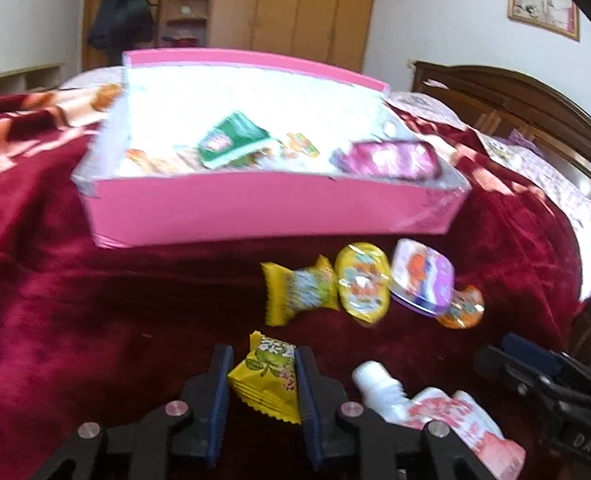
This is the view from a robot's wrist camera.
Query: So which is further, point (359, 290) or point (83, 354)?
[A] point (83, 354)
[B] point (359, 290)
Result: [B]
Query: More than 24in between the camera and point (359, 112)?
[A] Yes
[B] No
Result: [B]
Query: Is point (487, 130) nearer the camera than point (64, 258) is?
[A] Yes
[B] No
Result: [B]
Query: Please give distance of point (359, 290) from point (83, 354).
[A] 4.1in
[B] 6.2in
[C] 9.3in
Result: [B]
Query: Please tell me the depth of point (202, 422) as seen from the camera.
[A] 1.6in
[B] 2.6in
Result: [B]
